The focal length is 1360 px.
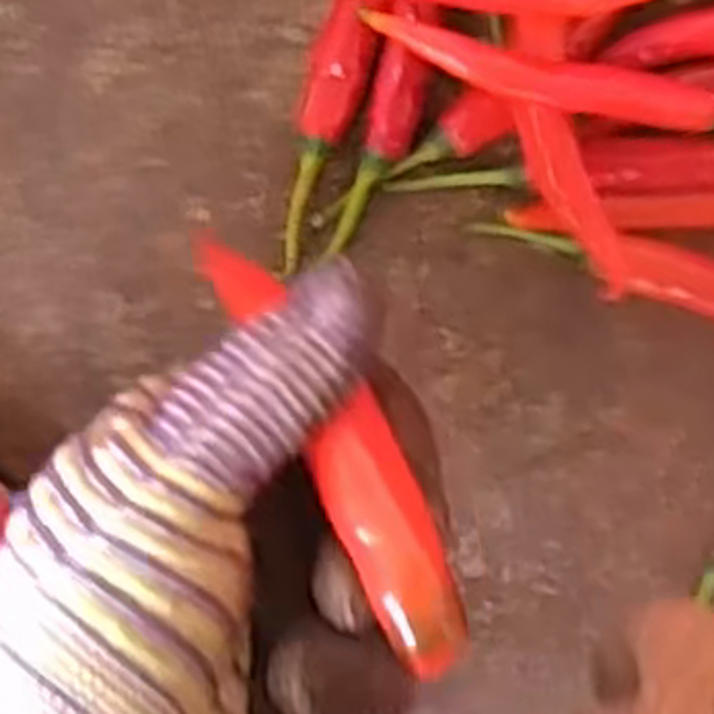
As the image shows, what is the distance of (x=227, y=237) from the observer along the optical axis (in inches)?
16.55

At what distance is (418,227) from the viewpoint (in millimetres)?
415

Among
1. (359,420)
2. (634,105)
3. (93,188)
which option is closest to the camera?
(359,420)

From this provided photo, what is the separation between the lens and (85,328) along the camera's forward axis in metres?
0.428

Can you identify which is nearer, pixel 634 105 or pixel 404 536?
pixel 404 536

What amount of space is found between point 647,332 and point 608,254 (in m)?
0.050

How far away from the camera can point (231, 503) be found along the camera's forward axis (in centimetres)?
25.5

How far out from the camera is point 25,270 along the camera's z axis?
42.1 centimetres

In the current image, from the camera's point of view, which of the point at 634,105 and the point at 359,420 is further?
the point at 634,105

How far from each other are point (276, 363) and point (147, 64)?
0.600 ft

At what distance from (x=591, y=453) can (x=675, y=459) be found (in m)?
0.027

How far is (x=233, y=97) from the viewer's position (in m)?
0.412

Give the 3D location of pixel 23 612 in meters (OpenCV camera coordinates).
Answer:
(-0.058, 0.044, 0.247)

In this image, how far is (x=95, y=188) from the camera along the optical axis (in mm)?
417

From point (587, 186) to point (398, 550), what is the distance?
15.9cm

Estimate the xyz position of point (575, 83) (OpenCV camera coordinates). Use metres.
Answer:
(0.061, -0.077, 0.375)

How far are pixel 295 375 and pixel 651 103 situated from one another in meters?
0.168

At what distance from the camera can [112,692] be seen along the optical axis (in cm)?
24.5

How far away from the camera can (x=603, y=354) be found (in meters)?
0.425

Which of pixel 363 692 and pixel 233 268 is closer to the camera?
pixel 363 692

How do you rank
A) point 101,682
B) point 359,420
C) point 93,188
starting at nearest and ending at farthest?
point 101,682
point 359,420
point 93,188

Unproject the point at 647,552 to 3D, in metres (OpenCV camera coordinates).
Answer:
(0.091, 0.061, 0.433)

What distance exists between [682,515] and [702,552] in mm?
13
